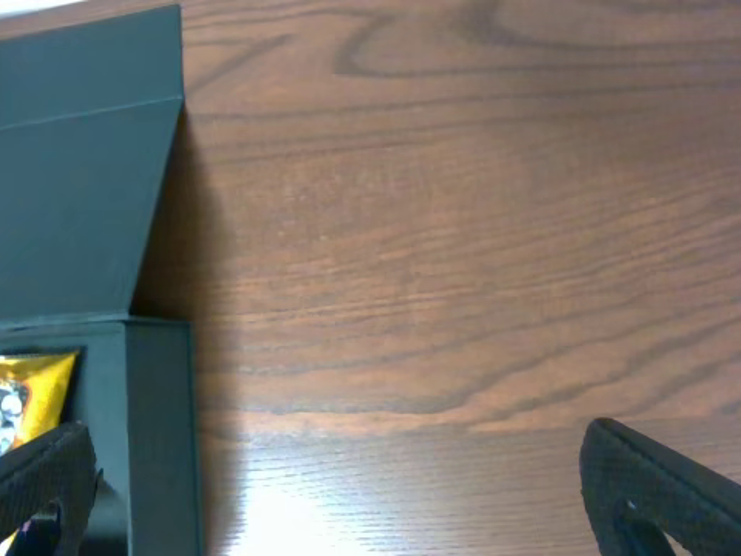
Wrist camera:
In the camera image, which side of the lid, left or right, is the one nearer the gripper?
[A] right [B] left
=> [A]
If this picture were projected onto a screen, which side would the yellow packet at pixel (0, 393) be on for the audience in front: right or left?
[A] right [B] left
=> [B]
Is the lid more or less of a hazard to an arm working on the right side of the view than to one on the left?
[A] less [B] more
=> [A]
